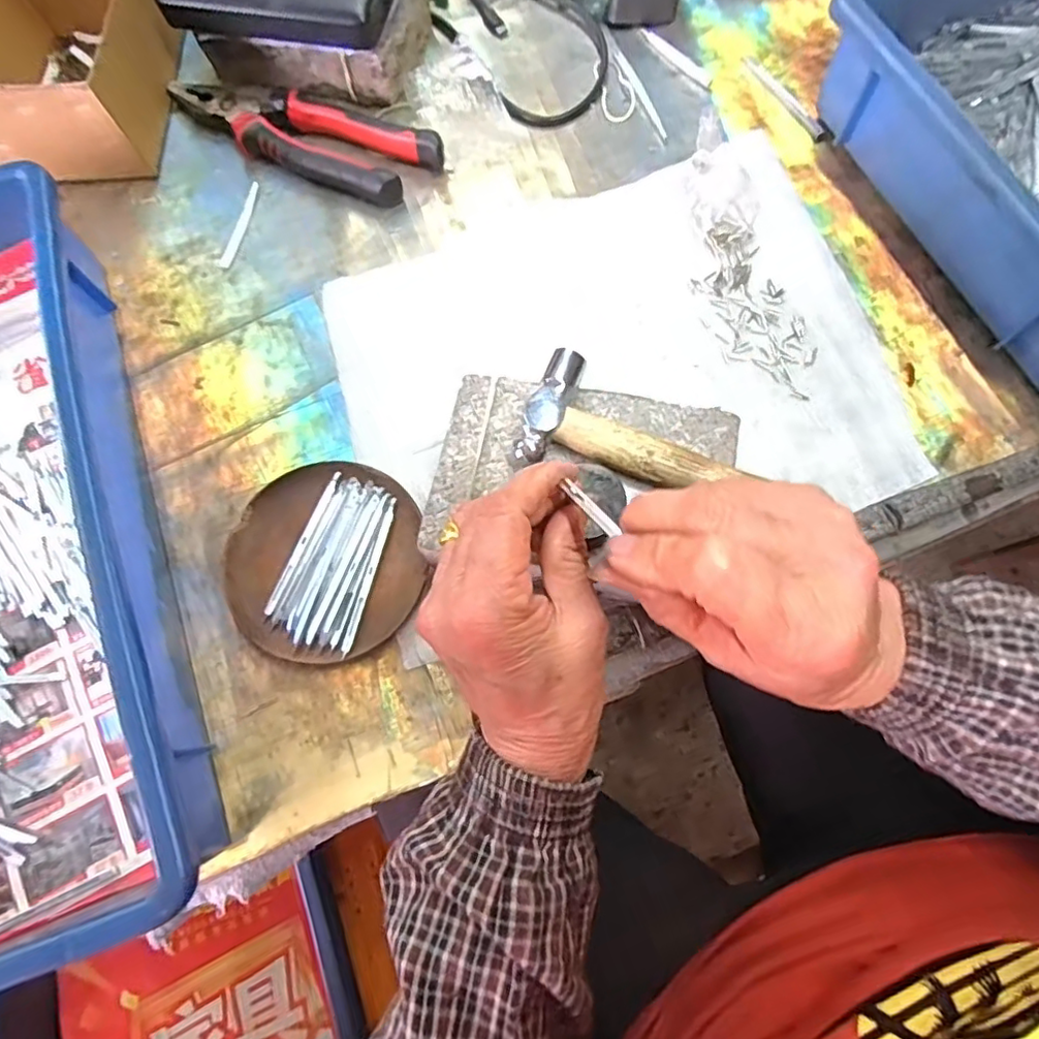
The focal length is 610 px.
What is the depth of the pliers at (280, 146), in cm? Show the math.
Edges: (168, 89), (444, 167)
True span parallel to the image plane ≈ 20.8 cm
Span in the image = √((444 − 168)² + (167 − 89)²) = 287 px
Distance = focal length × true span / span in the image = 610 × 20.8 / 287 = 44.2 cm
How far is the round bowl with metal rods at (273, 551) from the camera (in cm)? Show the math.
Edges: (325, 462), (325, 666)
True span parallel to the image plane ≈ 11.9 cm
Span in the image = 666 − 462 = 204 px
Distance = focal length × true span / span in the image = 610 × 11.9 / 204 = 35.6 cm
